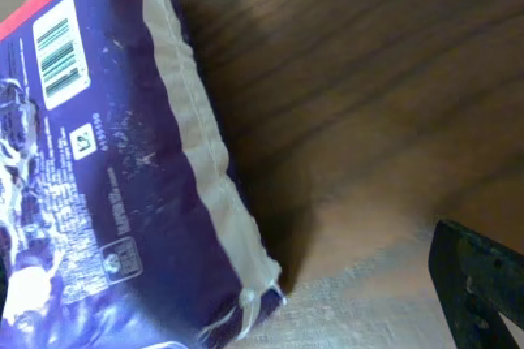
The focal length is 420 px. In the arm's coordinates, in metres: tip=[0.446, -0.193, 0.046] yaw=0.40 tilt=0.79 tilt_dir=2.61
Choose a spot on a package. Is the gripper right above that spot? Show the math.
Package: pixel (73, 155)
Where the gripper would land: (245, 257)
Error right in the picture ≈ -0.042 m
Error up in the picture ≈ 0.027 m
Picture right, in the arm's axes = (cos(yaw), sin(yaw)) = (cos(0.40), sin(0.40)) = (0.921, 0.389)
Picture up, in the arm's axes = (-sin(yaw), cos(yaw)) = (-0.389, 0.921)
Move = error right * picture right + error up * picture up = -0.042 * (0.921, 0.389) + 0.027 * (-0.389, 0.921) = (-0.049, 0.009) m
Target = tip + move = (0.446, -0.193) + (-0.049, 0.009) = (0.397, -0.184) m
Distance to move = sqrt((-0.049)^2 + 0.009^2) = 0.050 m
Lined up (within 0.02 m)? 0.050 >= 0.02, so no
